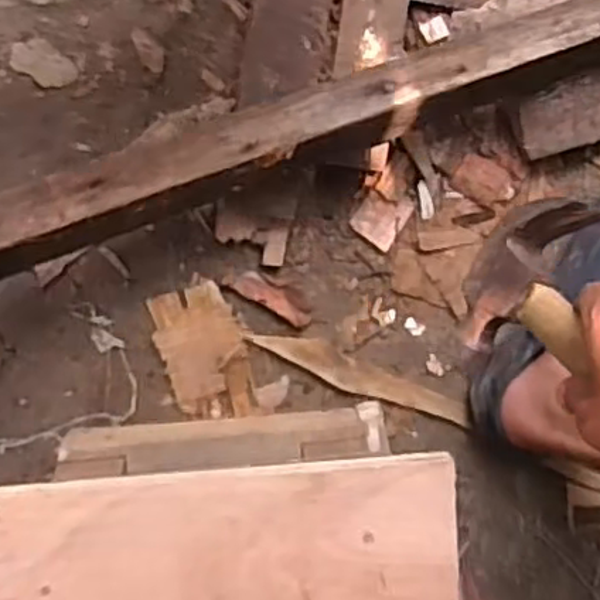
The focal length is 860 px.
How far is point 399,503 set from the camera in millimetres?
512

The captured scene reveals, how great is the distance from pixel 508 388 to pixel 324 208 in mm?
213

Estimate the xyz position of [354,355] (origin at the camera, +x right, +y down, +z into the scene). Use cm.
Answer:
(4.7, 4.5, 76.6)

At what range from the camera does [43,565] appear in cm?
50.2

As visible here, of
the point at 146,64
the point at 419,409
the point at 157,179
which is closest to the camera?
the point at 157,179

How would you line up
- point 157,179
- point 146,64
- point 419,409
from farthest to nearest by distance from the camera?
point 419,409 → point 146,64 → point 157,179

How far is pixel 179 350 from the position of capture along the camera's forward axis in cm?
74.2

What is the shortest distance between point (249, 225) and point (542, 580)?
16.21 inches

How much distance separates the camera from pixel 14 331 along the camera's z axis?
73.1 centimetres

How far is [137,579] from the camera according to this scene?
0.50 m

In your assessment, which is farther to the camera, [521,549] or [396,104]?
[521,549]

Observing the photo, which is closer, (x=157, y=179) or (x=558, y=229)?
(x=558, y=229)

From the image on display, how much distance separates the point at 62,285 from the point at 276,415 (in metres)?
0.21

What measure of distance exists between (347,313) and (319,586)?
0.29 metres

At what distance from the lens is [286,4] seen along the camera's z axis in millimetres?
671

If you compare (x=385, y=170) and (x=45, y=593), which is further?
(x=385, y=170)

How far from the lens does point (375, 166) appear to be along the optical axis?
2.431 ft

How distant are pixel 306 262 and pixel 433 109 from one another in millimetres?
173

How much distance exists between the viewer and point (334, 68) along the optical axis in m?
0.71

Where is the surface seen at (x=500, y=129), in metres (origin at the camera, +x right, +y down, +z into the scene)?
(0.179, -0.154, 0.758)

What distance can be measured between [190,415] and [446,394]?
221 mm

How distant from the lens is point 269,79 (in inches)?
26.84

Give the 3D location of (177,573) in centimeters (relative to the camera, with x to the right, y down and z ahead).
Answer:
(-6.7, 14.6, 50.3)
